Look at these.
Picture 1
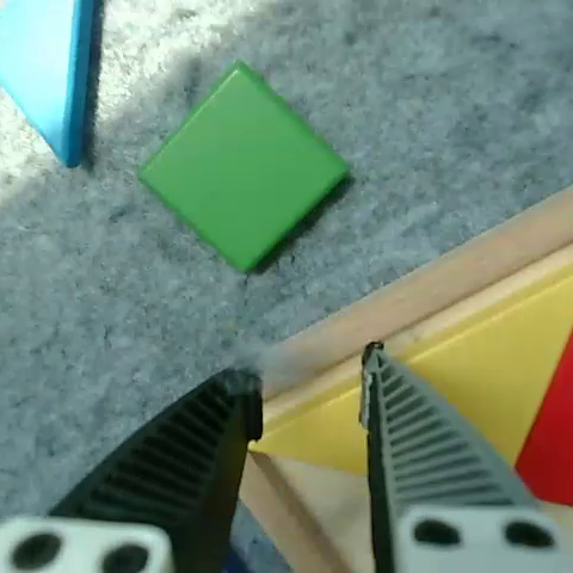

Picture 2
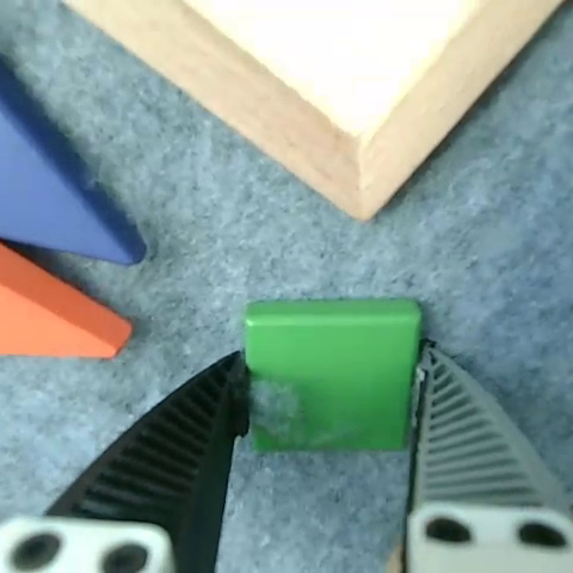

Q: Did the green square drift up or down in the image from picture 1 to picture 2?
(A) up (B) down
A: (B)
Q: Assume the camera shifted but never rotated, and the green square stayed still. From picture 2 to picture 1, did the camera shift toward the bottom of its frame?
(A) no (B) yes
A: (B)
